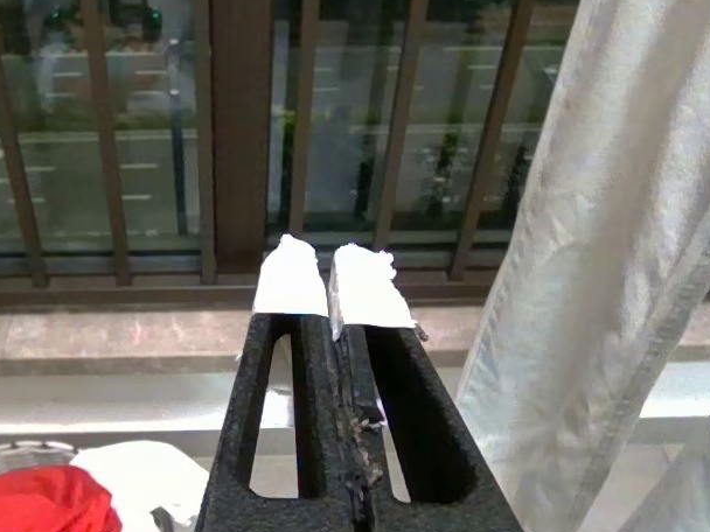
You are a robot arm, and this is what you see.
the point at <589, 154> camera depth - 0.560 meters
closer to camera (the point at <37, 20> vs the point at <596, 449>) - The point at <596, 449>
the point at <92, 293> camera range - 1.084 meters
depth of the point at <667, 70> - 0.498 meters
